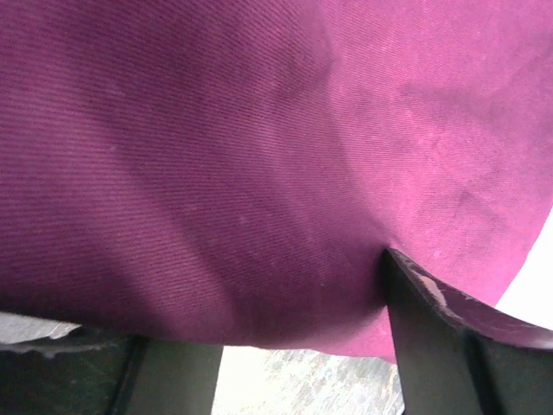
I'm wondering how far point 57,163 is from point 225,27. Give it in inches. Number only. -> 1.7
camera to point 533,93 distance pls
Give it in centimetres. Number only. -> 19.6
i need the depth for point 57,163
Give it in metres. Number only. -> 0.067
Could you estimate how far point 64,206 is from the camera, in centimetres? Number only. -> 6.8
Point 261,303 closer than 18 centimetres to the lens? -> yep
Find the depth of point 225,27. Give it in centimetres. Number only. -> 8.3
